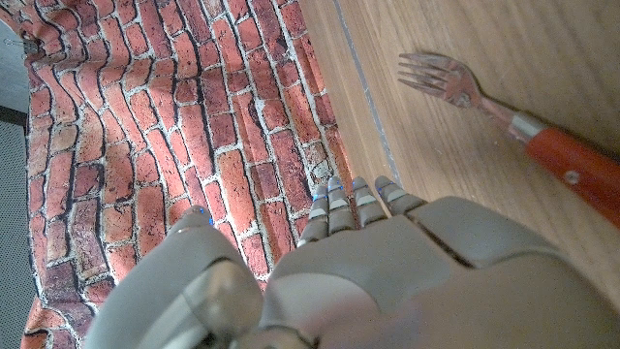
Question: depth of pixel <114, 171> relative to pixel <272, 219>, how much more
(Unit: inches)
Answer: 3.6

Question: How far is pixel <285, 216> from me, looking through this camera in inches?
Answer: 20.0

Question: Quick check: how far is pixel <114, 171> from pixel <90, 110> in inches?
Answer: 8.7

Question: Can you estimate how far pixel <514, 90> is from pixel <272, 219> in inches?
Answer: 17.9

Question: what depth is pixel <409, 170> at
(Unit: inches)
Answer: 9.6

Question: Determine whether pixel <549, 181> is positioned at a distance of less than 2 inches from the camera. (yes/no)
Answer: No.

